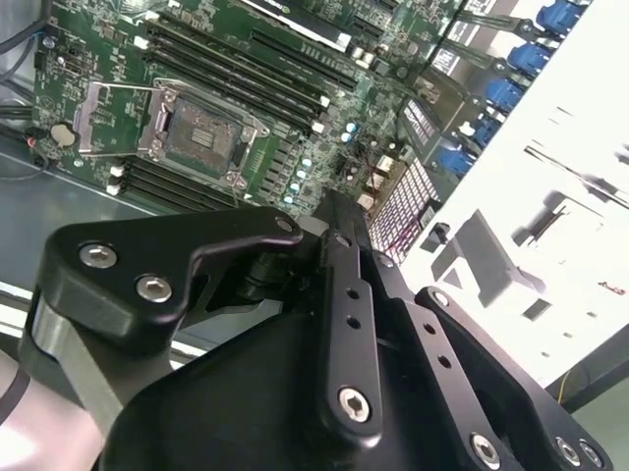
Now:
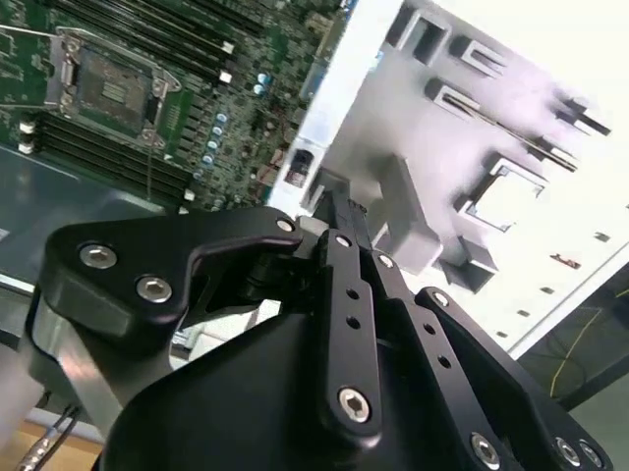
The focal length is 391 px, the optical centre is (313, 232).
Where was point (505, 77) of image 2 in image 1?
[572, 125]
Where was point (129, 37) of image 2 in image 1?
[223, 88]
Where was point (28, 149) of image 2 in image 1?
[115, 191]
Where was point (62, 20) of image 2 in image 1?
[160, 72]
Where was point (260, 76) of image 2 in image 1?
[349, 125]
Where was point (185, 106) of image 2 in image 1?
[270, 150]
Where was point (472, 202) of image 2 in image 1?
[533, 237]
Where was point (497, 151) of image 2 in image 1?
[560, 192]
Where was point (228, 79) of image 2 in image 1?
[320, 130]
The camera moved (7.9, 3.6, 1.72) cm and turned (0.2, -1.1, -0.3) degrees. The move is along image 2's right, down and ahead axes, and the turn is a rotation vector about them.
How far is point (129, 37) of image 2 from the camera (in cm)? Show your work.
Same point in image 1: (223, 88)
Lens distortion: small
Corrected for the turn = (223, 88) rotated by (-0.2, 1.1, 0.3) degrees = (232, 90)
Disparity in x = 232 - 129 = 103 px
Pixels from centre = 232 - 313 = -81 px
Depth = (focal length · move right - pixels from centre · move ahead) / disparity = (391 · 7.9 - (-81) · 1.72) / 103 = (3088.9 - (-139.32)) / 103 = 3228.22 / 103 = 31.3 cm
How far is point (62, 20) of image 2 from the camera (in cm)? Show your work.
Same point in image 1: (160, 72)
Lens distortion: small
Corrected for the turn = (160, 72) rotated by (-0.2, 1.1, 0.3) degrees = (170, 74)
Disparity in x = 170 - 62 = 108 px
Pixels from centre = 170 - 313 = -143 px
Depth = (focal length · move right - pixels from centre · move ahead) / disparity = (391 · 7.9 - (-143) · 1.72) / 108 = (3088.9 - (-245.96)) / 108 = 3334.86 / 108 = 30.9 cm
